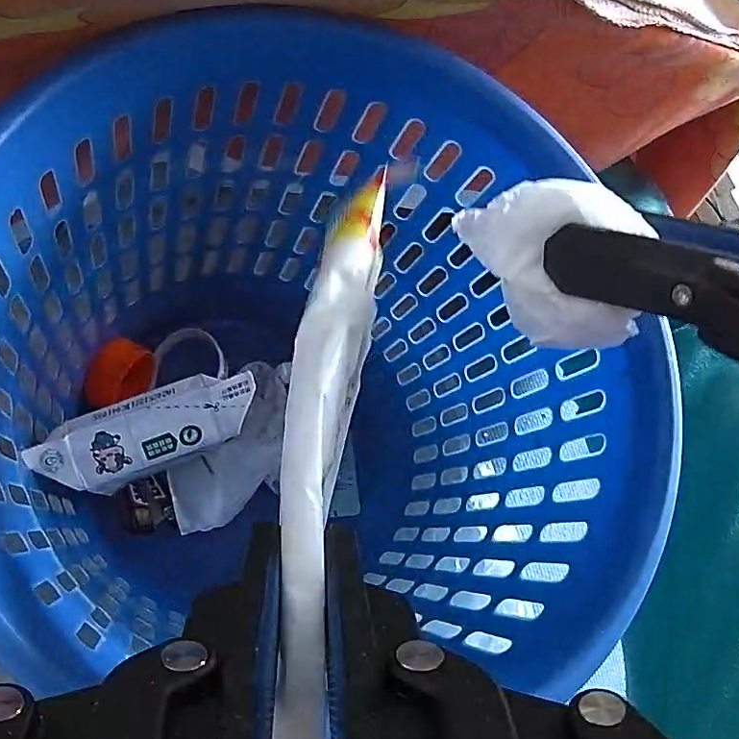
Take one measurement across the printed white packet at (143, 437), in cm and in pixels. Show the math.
Physical size ~ 3.3 cm
Opposite edges: (128, 397), (157, 472)
Size in the image = sqrt((157 - 128)**2 + (472 - 397)**2) = 80 px
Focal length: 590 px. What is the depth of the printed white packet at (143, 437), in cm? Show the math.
Depth = focal length * physical size / size in the image = 590 * 3.3 / 80 = 24.3 cm
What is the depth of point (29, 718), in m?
0.063
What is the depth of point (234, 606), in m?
0.091
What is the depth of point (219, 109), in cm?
21.2
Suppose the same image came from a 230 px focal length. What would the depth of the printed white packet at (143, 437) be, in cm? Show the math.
Depth = focal length * physical size / size in the image = 230 * 3.3 / 80 = 9.5 cm
